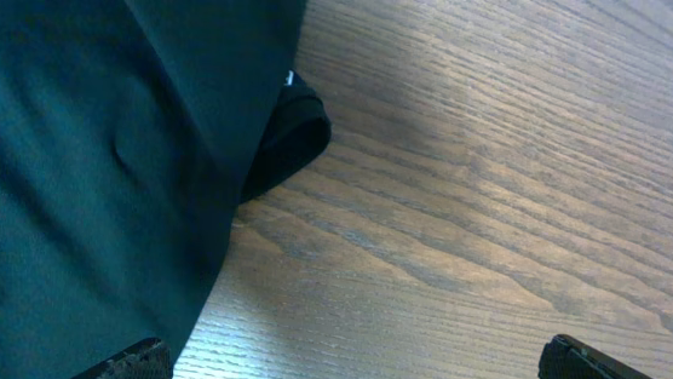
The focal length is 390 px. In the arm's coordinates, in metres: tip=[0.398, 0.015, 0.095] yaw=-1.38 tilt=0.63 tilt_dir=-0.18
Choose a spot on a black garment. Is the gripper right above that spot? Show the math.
Black garment: at (125, 90)
Spot straight below the gripper: (301, 311)
Offset right in the picture ≈ -0.077 m
Offset up in the picture ≈ 0.092 m
Picture right, in the arm's axes = (cos(yaw), sin(yaw)) = (cos(-1.38), sin(-1.38)) = (0.190, -0.982)
Picture up, in the arm's axes = (-sin(yaw), cos(yaw)) = (0.982, 0.190)
Move = offset right × picture right + offset up × picture up = -0.077 × (0.190, -0.982) + 0.092 × (0.982, 0.190) = (0.076, 0.093) m
Target = tip + move = (0.398, 0.015) + (0.076, 0.093) = (0.474, 0.108) m
Length of the move = √(0.076² + 0.093²) = 0.120 m
Lined up (within 0.02 m)? 0.120 ≥ 0.02, so no
